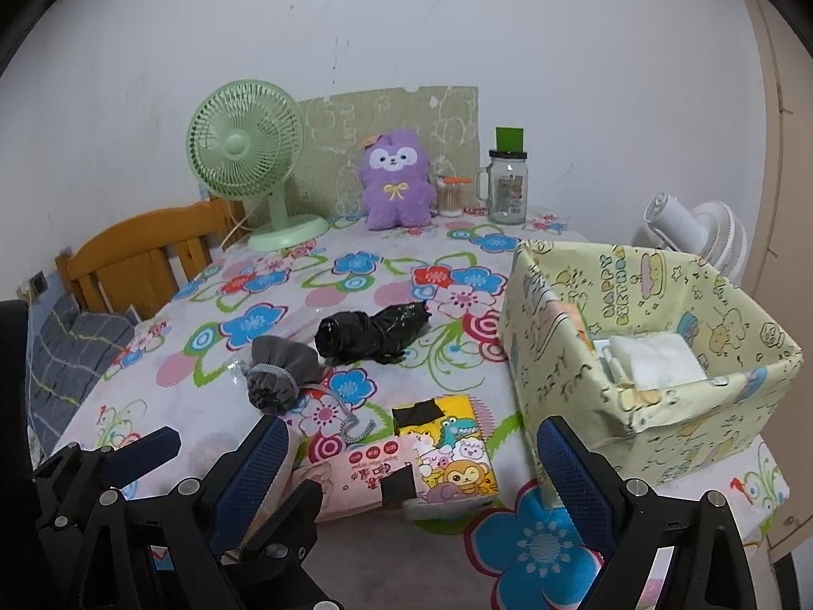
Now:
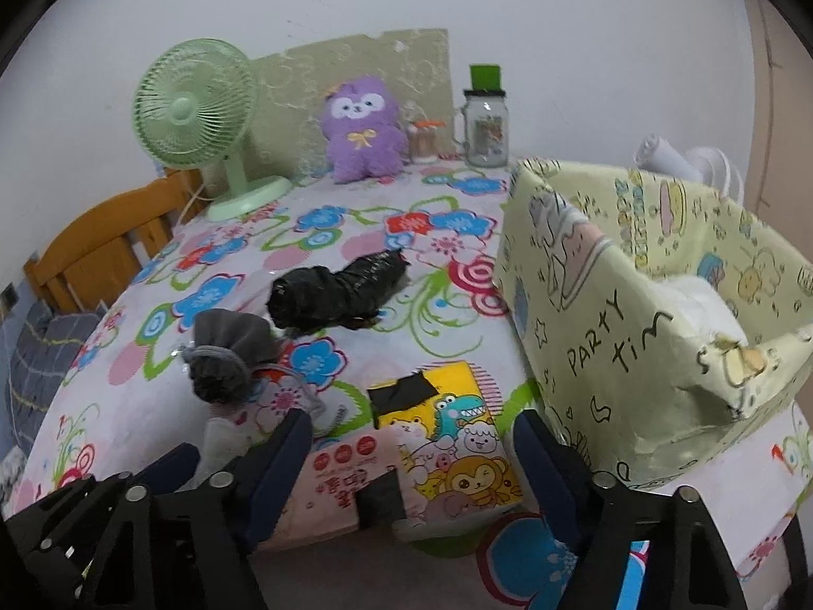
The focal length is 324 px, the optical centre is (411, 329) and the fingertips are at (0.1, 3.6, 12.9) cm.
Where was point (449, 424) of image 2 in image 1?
[449, 437]
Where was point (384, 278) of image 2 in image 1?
[410, 325]
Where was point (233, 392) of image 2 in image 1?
[283, 403]
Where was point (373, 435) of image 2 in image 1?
[396, 440]
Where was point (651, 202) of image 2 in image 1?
[632, 271]
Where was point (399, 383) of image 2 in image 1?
[415, 406]
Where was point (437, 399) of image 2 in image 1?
[442, 419]
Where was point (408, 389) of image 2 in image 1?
[422, 411]
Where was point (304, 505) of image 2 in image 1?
[340, 488]
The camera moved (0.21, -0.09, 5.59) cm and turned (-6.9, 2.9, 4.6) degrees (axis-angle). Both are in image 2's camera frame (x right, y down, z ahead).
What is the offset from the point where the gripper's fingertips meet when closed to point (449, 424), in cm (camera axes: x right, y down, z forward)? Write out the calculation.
In image 1: (449, 437)
Lens distortion: too large to triangulate
Estimated depth: about 13.0 cm
Right of the camera = (x - centre x) * depth / focal length = (449 - 411) * 13.0 / 324 = 1.5 cm
Down from the camera = (y - centre y) * depth / focal length = (424 - 329) * 13.0 / 324 = 3.8 cm
Offset = (right, down, depth) - fingertips = (1.5, 3.8, 13.0) - (0.1, 3.6, 12.9) = (1.4, 0.2, 0.1) cm
Between the fingers? yes
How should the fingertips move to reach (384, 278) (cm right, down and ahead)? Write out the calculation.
In image 1: (410, 325)
Lens distortion: small
Without the rotation = (410, 325) rotated by (6.9, -2.9, -4.6) degrees = (392, 286)
Disparity in x = 392 - 384 = 8 px, too small to triangulate
Estimated depth: about 22.3 cm
Right of the camera = (x - centre x) * depth / focal length = (384 - 411) * 22.3 / 324 = -1.9 cm
Down from the camera = (y - centre y) * depth / focal length = (278 - 329) * 22.3 / 324 = -3.5 cm
Offset = (right, down, depth) - fingertips = (-1.9, -3.5, 22.3) - (0.1, 3.6, 12.9) = (-2.0, -7.1, 9.4) cm
Between the fingers? no
